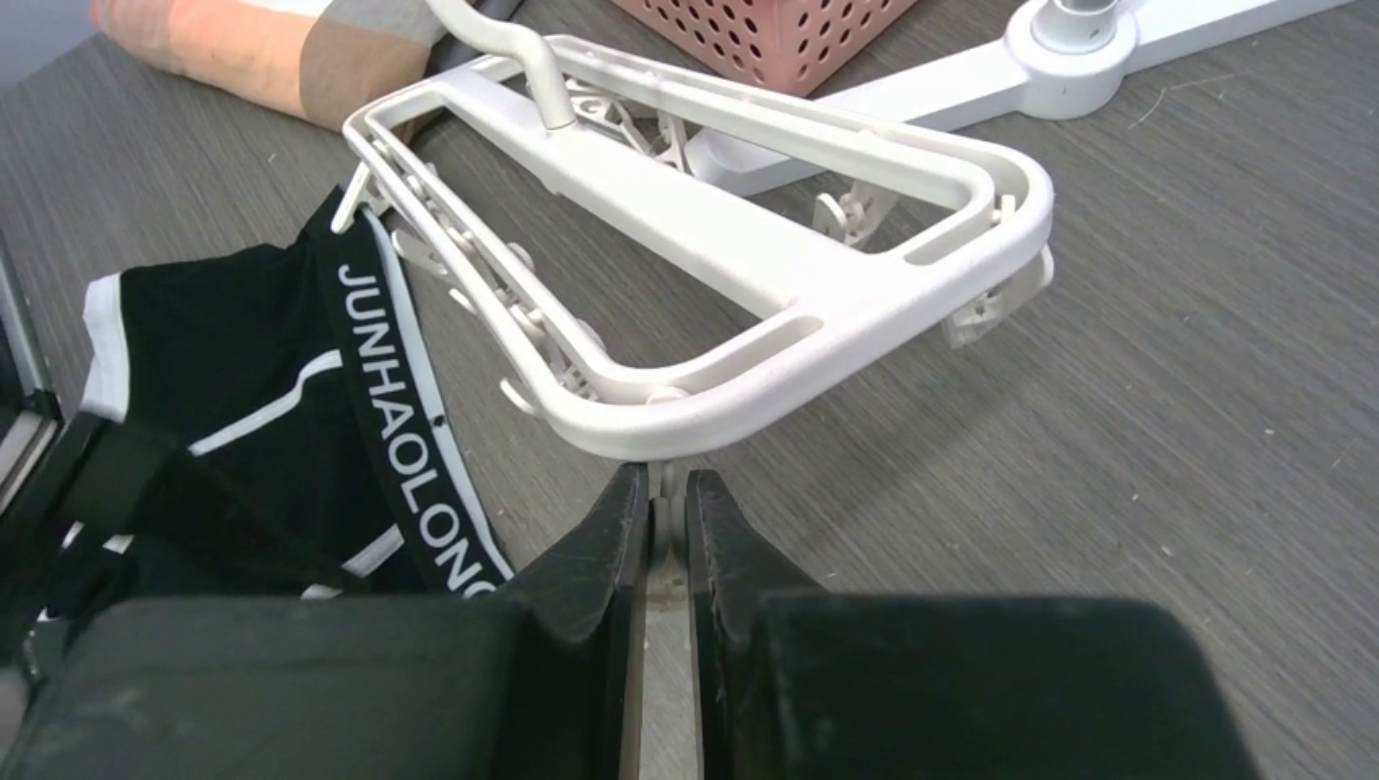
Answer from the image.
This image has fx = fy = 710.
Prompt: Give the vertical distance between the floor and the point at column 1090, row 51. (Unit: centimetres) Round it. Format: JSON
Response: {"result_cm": 3}

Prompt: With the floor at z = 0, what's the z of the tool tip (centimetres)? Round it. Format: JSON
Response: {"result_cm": 15}

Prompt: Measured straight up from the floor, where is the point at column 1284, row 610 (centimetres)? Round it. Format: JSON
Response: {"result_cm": 0}

